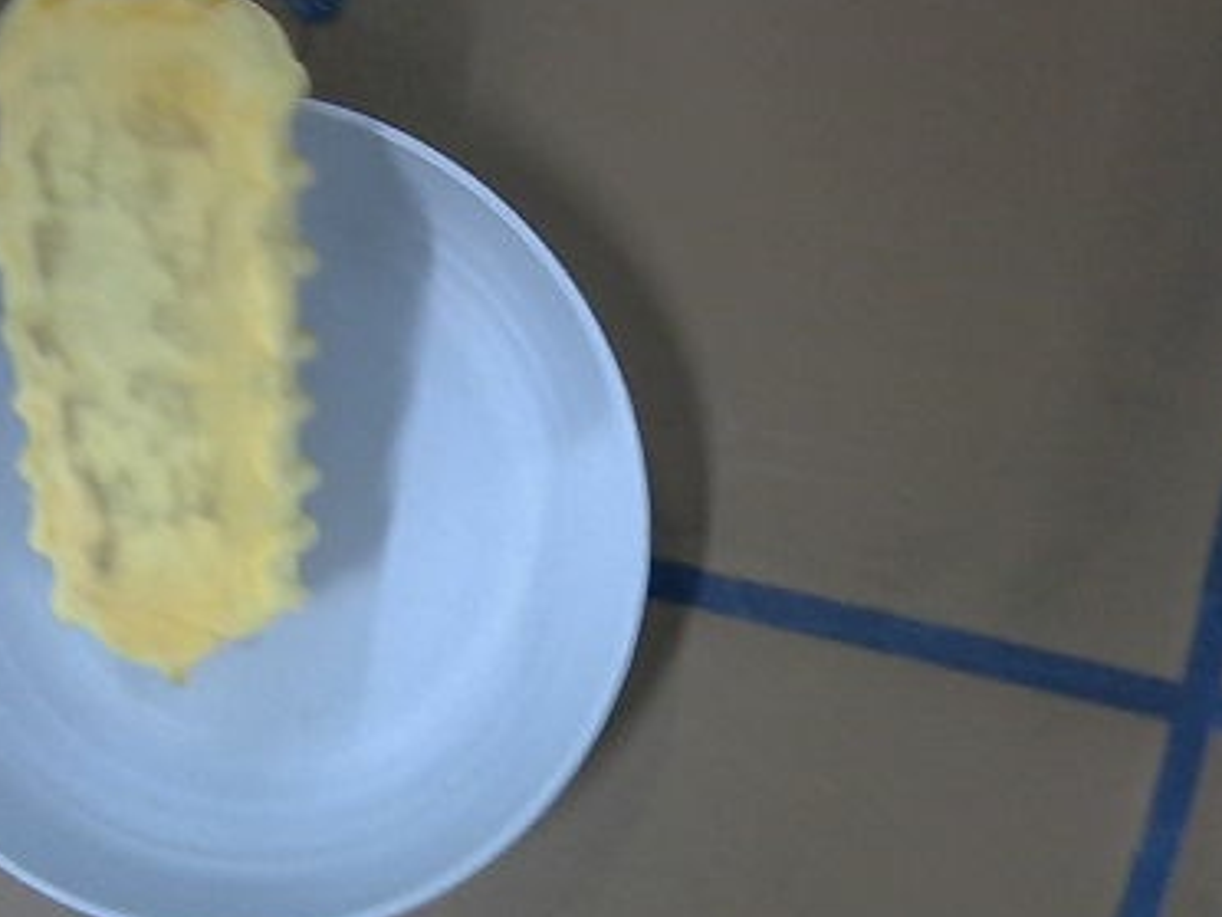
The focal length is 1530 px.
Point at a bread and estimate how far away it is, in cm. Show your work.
Position in the image: (152, 369)
Opposite edges: (2, 326), (298, 315)
Size in the image = √((298 - 2)² + (326 - 315)²) = 296 px
Physical size ≈ 6.3 cm
Depth = focal length · physical size / size in the image = 1530 · 6.3 / 296 = 32.6 cm
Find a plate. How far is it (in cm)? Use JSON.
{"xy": [435, 718], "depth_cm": 37.8}
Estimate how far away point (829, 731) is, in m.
0.375
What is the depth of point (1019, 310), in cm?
36.6
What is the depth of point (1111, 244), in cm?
36.3
